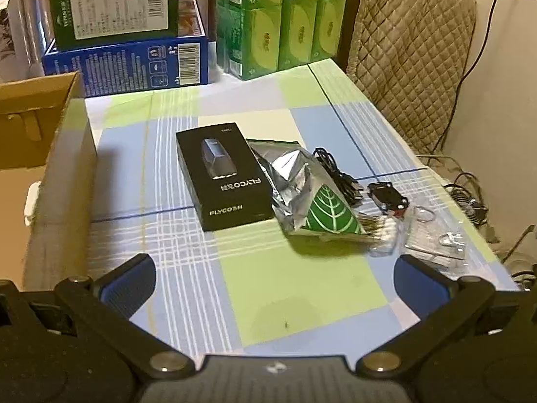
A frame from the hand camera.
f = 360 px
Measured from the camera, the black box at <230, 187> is 37.2 centimeters away.
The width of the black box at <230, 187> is 8.0 centimeters.
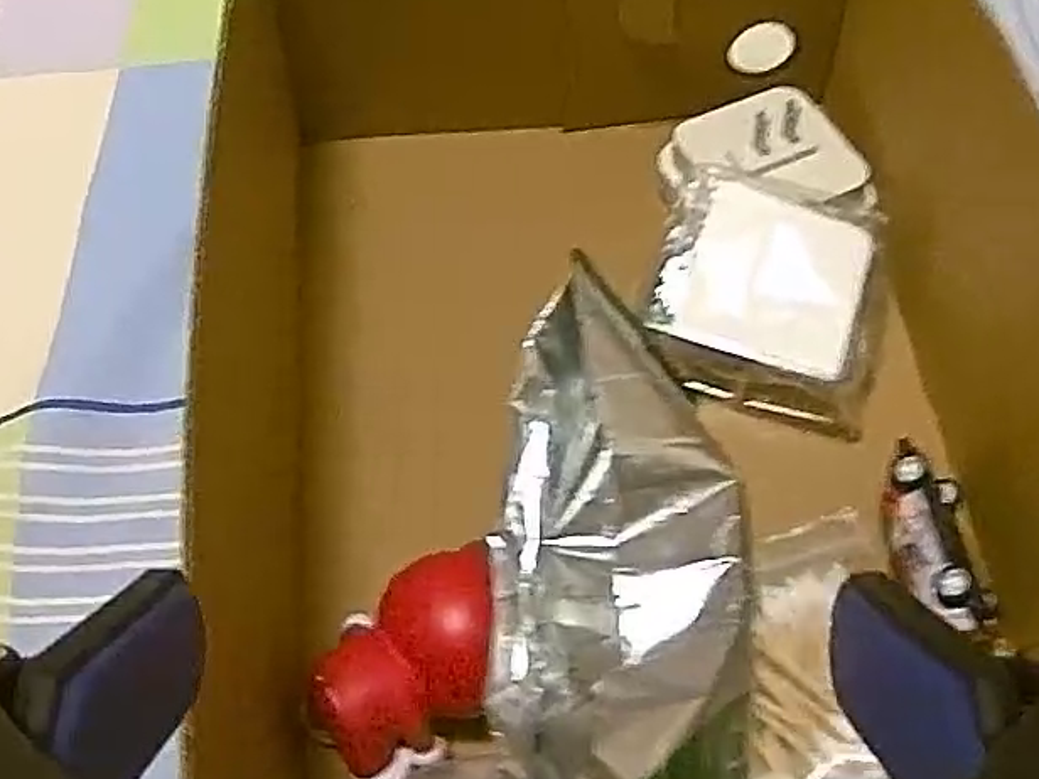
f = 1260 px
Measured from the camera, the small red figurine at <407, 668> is 31.0 centimeters away.
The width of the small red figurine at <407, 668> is 3.6 centimeters.
